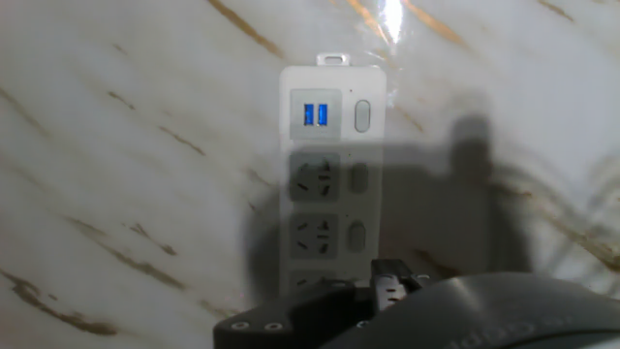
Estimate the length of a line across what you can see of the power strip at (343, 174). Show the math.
Real size ~ 6.8 cm
Endpoints: (280, 174), (381, 174)
Size in the image = 381 - 280 = 101 px
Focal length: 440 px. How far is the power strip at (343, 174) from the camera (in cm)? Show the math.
Distance from the camera = focal length * real size / size in the image = 440 * 6.8 / 101 = 29.6 cm
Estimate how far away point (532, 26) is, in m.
0.293
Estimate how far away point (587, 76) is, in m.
0.298
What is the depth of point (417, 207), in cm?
32.6
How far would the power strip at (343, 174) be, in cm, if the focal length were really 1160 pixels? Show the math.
Distance from the camera = focal length * real size / size in the image = 1160 * 6.8 / 101 = 78.1 cm
